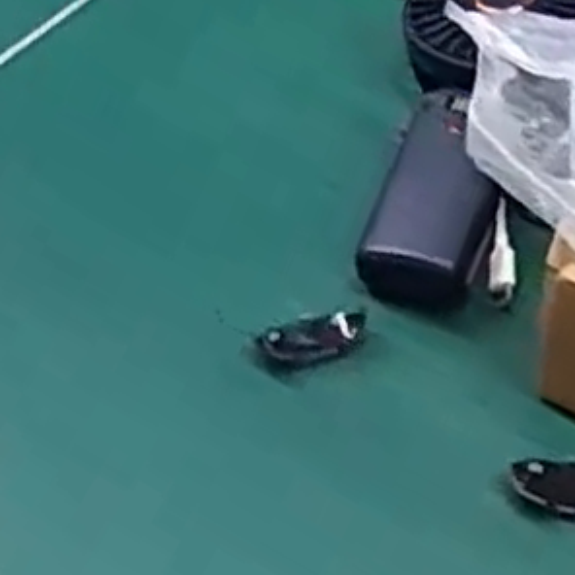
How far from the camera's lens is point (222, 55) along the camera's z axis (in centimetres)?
67.3

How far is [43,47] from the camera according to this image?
2.084 ft

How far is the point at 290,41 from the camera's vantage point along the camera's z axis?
2.253 feet

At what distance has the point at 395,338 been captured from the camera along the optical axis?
1.591 feet

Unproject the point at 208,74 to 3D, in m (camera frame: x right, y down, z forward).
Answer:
(-0.042, -0.113, 0.667)

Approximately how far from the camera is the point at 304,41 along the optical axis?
691mm

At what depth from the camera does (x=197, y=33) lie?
67.3 centimetres

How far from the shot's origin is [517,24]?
46.5 cm

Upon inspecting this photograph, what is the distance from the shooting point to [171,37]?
0.666m

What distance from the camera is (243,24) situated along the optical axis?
0.682 meters

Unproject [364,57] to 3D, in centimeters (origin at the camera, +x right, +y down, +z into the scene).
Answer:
(4.2, -12.6, 69.0)
